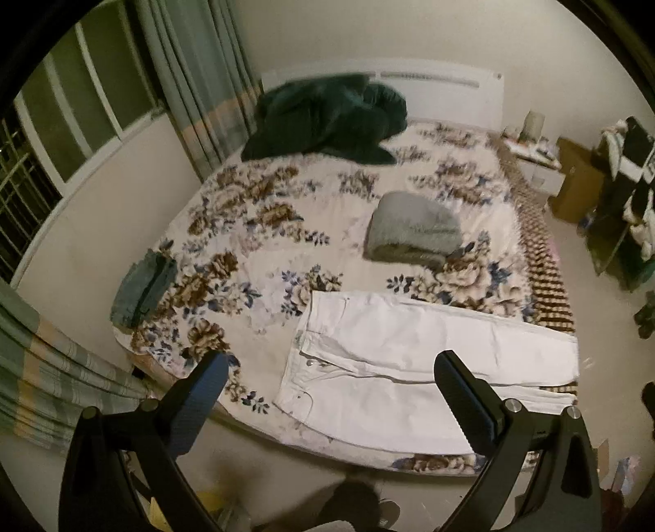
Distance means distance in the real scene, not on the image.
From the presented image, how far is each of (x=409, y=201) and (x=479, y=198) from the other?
394 mm

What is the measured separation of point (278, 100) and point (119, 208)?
3.832 ft

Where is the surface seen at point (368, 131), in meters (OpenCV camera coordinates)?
(0.189, -0.727, 1.081)

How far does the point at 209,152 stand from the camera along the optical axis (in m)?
1.361

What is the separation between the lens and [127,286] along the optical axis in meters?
0.796

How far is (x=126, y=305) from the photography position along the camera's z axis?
744 mm

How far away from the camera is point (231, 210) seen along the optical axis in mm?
1021

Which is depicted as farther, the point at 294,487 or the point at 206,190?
the point at 206,190

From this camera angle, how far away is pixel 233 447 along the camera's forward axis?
2.872ft

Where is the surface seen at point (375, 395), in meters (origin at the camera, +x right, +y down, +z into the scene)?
(0.109, 0.285, 0.558)

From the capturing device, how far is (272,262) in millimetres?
822

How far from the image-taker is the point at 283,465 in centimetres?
82.0

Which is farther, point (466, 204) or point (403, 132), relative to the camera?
point (403, 132)

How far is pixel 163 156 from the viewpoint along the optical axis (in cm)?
113.3

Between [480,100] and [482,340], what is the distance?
1657 mm

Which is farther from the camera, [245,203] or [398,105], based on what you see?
[398,105]

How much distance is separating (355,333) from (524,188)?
1086 mm

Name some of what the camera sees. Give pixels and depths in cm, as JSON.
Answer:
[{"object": "floral bed", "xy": [262, 204], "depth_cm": 101.4}, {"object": "folded grey garment", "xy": [414, 228], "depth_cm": 68.9}, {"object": "dark green blanket", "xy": [327, 119], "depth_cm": 104.7}]
